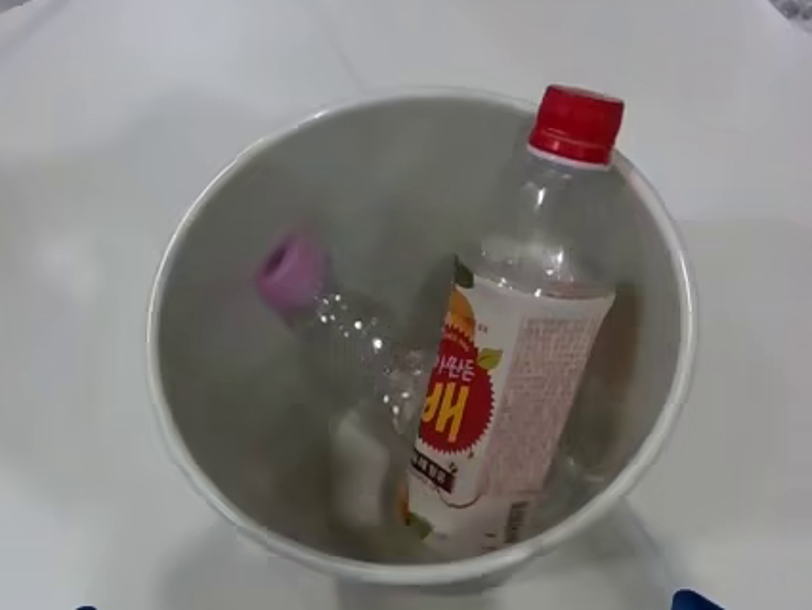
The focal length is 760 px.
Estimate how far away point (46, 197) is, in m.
0.61
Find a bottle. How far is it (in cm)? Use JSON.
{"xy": [522, 320], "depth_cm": 29.3}
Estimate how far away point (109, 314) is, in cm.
56.5
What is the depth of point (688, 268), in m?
0.27
